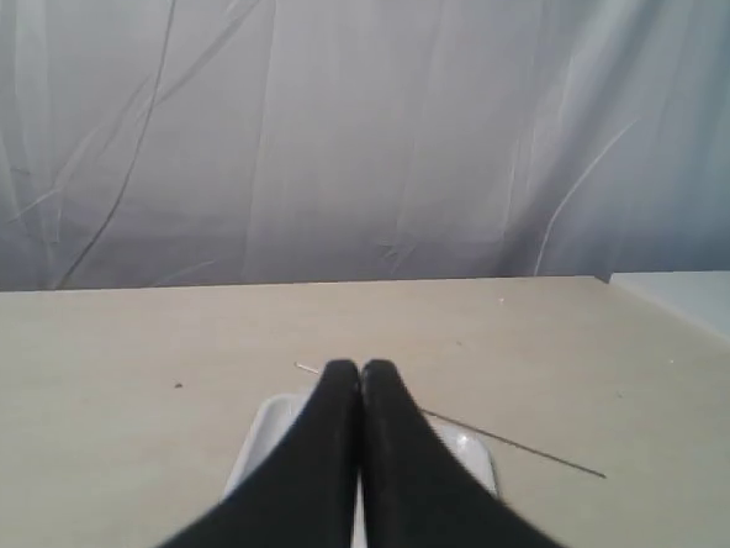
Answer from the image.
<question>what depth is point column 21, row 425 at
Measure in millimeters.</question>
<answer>442</answer>
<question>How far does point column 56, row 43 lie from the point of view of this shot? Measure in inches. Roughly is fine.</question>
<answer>23</answer>
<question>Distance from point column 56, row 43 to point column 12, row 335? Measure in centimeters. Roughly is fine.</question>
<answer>29</answer>
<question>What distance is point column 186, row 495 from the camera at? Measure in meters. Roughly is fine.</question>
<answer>0.42</answer>
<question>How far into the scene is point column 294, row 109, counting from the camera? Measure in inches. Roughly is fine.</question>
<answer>29</answer>
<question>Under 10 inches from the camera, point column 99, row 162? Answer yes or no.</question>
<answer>no</answer>
